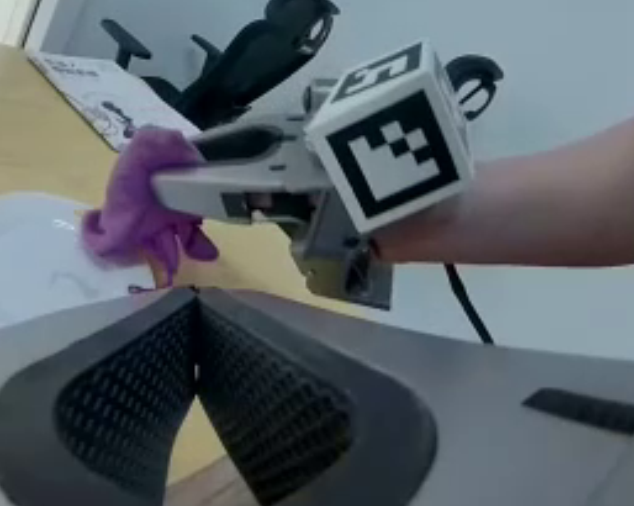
Camera distance of point column 383, row 181?
190 mm.
I want to know how far point column 482, row 183 is from the camera.
234 mm.
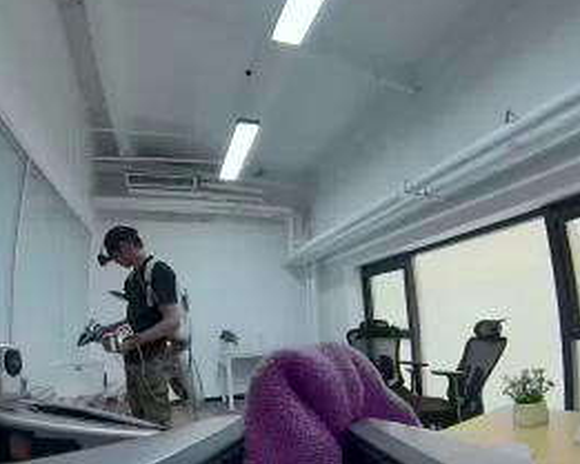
Camera distance of point column 203, row 276?
4678 mm.
I want to know how far point column 410, row 118 is from the camera.
2951 mm.
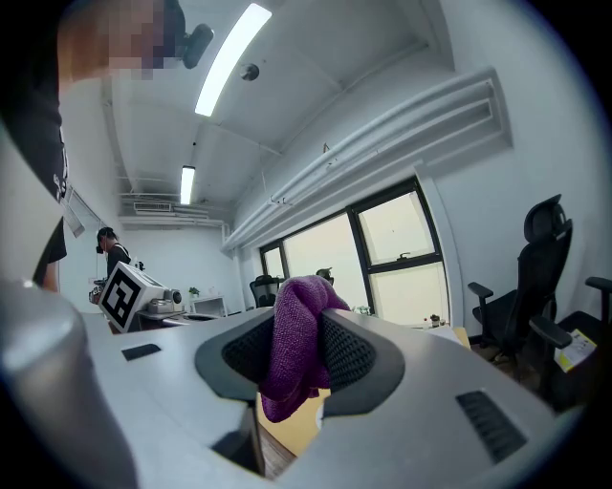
Camera distance of point column 265, row 336?
77 mm.
I want to know how far point column 298, row 213 is from the camera.
2257 mm.
